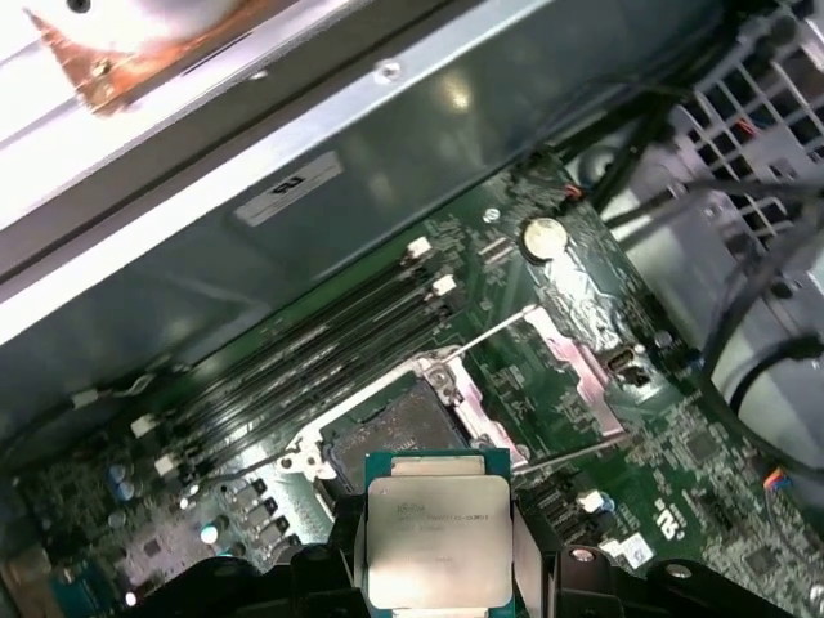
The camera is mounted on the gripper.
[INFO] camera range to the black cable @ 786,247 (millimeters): 176
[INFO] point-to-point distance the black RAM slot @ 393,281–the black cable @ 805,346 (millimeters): 205
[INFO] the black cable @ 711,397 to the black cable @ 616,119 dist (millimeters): 148
